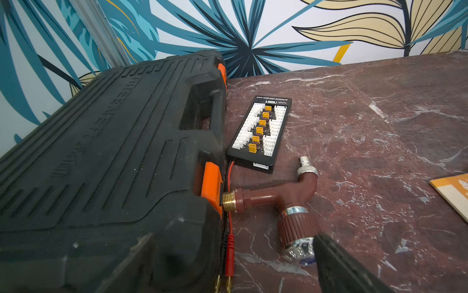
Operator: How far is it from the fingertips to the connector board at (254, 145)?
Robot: 0.144 meters
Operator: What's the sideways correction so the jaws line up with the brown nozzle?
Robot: right: 0.057 meters
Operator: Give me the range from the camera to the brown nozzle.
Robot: 0.167 meters
